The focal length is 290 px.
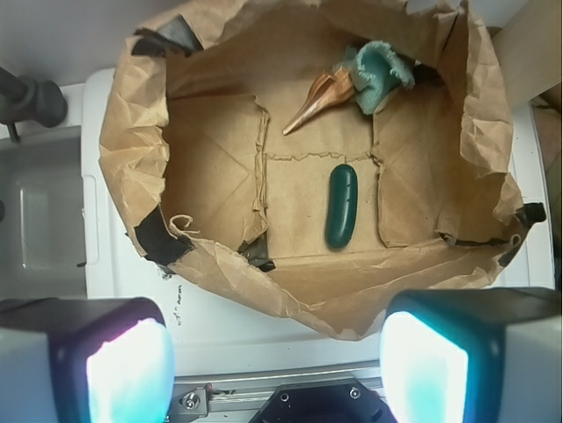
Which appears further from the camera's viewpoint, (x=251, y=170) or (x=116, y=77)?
(x=251, y=170)

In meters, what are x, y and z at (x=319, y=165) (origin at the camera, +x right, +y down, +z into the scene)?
(0.047, -0.046, 0.263)

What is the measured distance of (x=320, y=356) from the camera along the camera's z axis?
0.249m

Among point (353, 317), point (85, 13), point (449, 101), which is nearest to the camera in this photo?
point (353, 317)

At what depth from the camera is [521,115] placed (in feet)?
0.873

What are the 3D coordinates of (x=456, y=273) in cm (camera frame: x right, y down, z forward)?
(10.1, 3.1, 15.1)

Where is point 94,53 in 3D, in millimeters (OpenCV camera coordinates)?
(-157, -148, 249)

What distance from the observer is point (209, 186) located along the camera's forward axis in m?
0.261

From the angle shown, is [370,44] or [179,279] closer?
[370,44]

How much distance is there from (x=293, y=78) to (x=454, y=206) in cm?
18.1

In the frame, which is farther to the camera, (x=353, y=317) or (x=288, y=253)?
(x=288, y=253)

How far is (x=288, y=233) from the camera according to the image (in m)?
0.258

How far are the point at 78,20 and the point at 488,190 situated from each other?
0.327 metres

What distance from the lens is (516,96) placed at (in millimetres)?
244

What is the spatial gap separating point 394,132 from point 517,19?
0.146 metres

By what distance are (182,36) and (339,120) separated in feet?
0.509

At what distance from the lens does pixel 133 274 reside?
0.852 ft

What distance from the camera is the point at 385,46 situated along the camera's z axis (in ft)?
0.672

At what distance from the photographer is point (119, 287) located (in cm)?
25.9

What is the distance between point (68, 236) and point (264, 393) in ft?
0.909

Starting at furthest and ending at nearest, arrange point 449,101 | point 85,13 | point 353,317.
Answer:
point 449,101 → point 85,13 → point 353,317

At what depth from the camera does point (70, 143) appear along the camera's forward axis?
0.952 ft

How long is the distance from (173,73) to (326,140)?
5.59 inches
